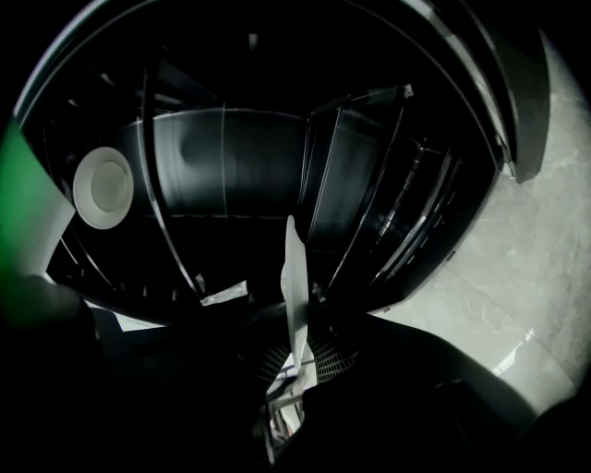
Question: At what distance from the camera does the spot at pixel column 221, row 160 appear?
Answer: 285 millimetres.

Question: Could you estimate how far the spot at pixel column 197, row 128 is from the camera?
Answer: 225 millimetres.

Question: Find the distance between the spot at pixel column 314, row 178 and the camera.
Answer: 278 millimetres.

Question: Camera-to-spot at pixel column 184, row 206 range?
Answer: 323 millimetres.

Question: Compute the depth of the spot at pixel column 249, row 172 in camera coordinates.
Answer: 317 millimetres.

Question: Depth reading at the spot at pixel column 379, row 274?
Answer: 260 millimetres.

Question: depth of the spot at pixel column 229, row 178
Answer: 316 millimetres.

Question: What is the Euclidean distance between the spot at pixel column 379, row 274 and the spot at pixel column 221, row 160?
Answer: 445 millimetres.

